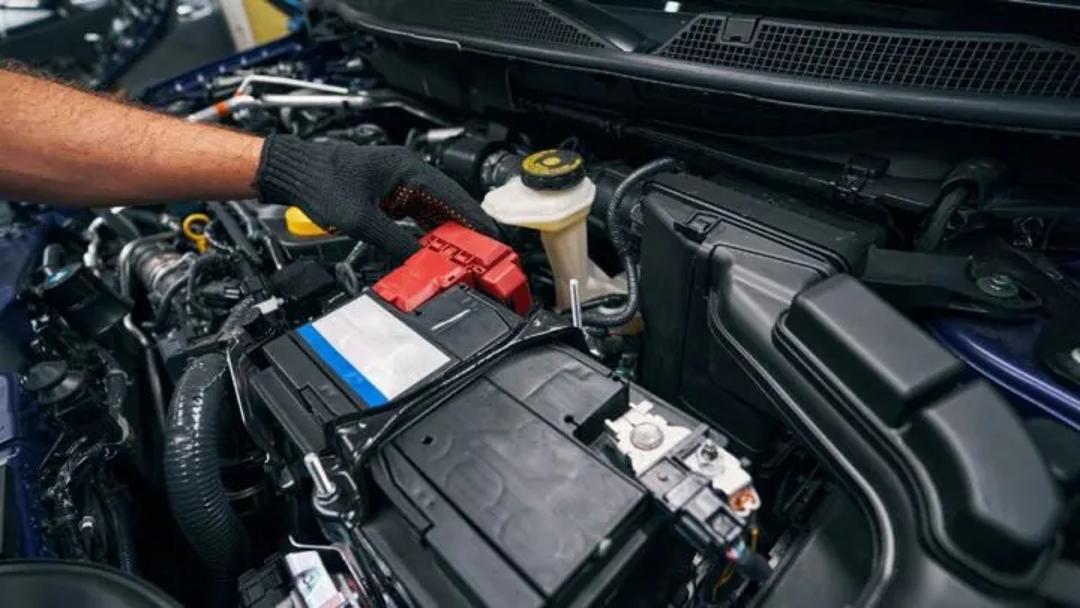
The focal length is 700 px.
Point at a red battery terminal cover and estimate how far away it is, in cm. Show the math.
Pixel: (455, 269)
Opposite edges: (375, 284), (519, 267)
Size in pixels = √((519 − 375)² + (284 − 267)²) = 145 px
True size ≈ 10.0 cm
Depth = focal length × true size ÷ size in pixels = 700 × 10.0 ÷ 145 = 48.3 cm
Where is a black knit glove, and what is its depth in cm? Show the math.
Pixel: (363, 189)
Opposite edges: (261, 165), (492, 222)
Size in pixels = √((492 − 261)² + (222 − 165)²) = 238 px
True size ≈ 20.2 cm
Depth = focal length × true size ÷ size in pixels = 700 × 20.2 ÷ 238 = 59.4 cm
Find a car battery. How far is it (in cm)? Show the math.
Pixel: (371, 358)
Opposite edges: (260, 400), (503, 307)
Size in pixels = √((503 − 260)² + (400 − 307)²) = 260 px
True size ≈ 16.0 cm
Depth = focal length × true size ÷ size in pixels = 700 × 16.0 ÷ 260 = 43.1 cm
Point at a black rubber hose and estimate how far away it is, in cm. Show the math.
Pixel: (624, 243)
Opposite edges: (608, 326), (645, 164)
Size in pixels = √((645 − 608)² + (326 − 164)²) = 166 px
True size ≈ 12.2 cm
Depth = focal length × true size ÷ size in pixels = 700 × 12.2 ÷ 166 = 51.4 cm
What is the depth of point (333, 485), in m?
0.376
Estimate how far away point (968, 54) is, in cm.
40.8
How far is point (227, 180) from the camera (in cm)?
62.2
